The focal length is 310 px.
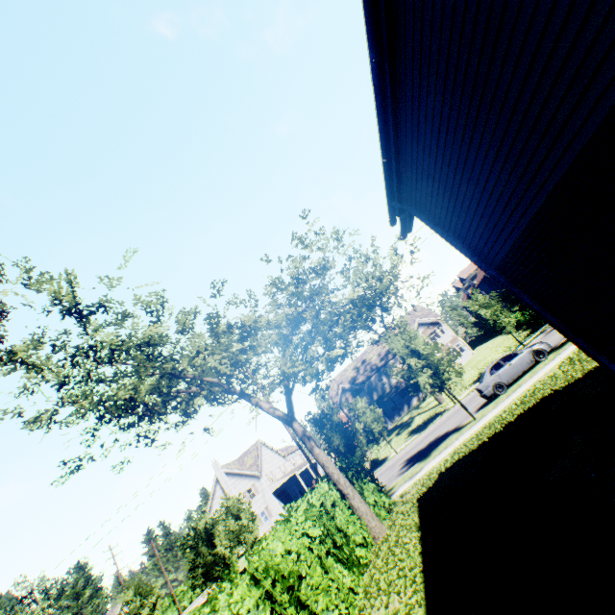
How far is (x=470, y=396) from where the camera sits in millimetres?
26672

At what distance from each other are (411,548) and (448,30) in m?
10.5

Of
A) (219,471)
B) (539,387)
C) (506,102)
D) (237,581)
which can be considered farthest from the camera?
(219,471)

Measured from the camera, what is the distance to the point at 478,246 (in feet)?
24.4

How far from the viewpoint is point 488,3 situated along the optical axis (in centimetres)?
342

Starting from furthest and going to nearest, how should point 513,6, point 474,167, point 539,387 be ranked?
point 539,387 > point 474,167 > point 513,6

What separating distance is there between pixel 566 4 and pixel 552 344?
23.1 m

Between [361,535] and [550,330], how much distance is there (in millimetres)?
24957

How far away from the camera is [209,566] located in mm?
20172

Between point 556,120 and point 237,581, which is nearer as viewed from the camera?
point 556,120

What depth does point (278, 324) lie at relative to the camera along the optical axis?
47.1 feet

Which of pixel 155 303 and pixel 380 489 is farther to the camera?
pixel 380 489

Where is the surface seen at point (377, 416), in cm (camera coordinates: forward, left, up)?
(2912, -660, -1033)

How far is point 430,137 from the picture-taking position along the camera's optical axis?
233 inches

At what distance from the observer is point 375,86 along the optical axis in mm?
5383

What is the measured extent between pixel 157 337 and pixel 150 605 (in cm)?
3901

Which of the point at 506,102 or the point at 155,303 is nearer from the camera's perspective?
the point at 506,102

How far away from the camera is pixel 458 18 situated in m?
3.81

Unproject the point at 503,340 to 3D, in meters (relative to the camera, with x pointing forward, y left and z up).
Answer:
(36.75, -23.37, -3.96)

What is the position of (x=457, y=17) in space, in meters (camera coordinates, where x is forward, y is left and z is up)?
(3.81, -1.86, 3.59)

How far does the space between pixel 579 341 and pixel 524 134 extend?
193 inches

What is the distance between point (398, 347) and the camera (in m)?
20.1

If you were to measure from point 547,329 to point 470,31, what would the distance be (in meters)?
29.7
